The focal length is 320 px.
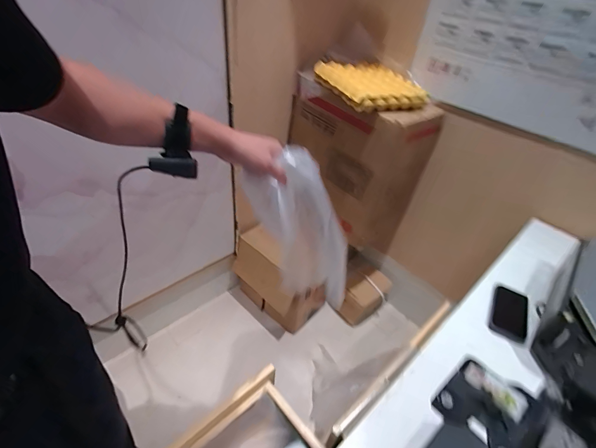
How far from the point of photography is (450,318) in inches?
29.31

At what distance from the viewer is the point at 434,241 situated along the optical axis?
1.435m

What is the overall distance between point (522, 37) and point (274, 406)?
1165 mm

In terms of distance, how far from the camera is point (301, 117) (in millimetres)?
1271

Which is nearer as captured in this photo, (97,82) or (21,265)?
(21,265)

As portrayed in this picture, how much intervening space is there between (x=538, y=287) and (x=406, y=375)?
44.9 cm

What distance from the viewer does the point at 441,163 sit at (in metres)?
1.167

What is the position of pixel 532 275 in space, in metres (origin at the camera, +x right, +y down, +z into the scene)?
(0.605, 0.133, 0.835)

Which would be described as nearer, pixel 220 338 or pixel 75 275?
pixel 75 275

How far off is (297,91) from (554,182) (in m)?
0.925

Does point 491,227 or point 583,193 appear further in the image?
point 491,227

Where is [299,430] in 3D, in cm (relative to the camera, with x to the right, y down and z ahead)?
(0.2, 38.9, 61.2)

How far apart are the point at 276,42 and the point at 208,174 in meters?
0.593

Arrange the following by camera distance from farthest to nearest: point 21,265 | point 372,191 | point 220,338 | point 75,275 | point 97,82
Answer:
point 220,338, point 372,191, point 75,275, point 97,82, point 21,265

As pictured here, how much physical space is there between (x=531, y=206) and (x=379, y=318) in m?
0.845

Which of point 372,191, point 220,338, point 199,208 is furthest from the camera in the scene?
point 220,338

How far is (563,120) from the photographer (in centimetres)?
96.3

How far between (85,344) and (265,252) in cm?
88.8

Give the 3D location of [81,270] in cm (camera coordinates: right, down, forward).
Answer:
(-69.0, 14.7, 103.3)

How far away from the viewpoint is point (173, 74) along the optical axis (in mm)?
1032

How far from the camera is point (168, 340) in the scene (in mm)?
1448

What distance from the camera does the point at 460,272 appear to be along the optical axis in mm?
1447

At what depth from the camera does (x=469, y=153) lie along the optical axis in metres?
1.090
